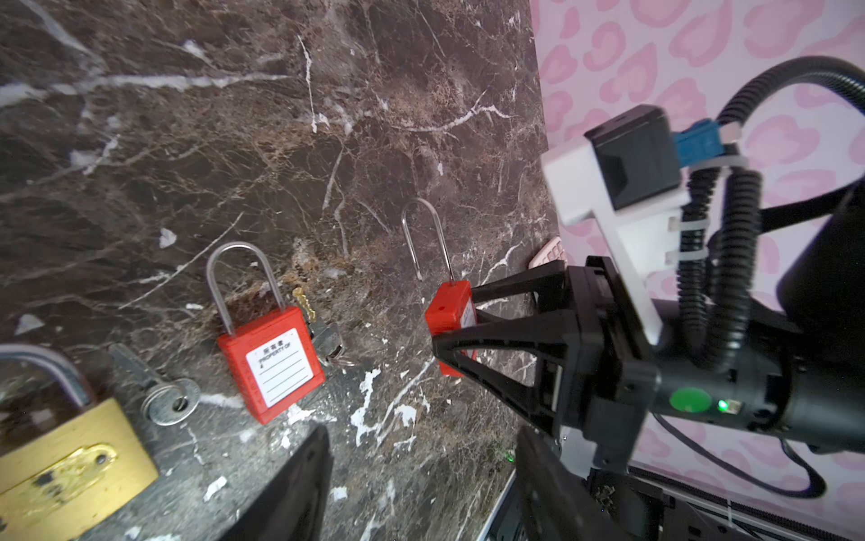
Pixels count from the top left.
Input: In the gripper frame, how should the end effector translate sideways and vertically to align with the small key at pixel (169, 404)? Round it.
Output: Left by 12 centimeters, then down by 3 centimeters.
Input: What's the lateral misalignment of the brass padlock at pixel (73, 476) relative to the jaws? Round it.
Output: Left by 13 centimeters.
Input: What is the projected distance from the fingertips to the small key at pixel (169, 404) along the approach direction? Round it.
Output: 4 centimeters.
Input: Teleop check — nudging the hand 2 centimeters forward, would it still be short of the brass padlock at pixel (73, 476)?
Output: No.
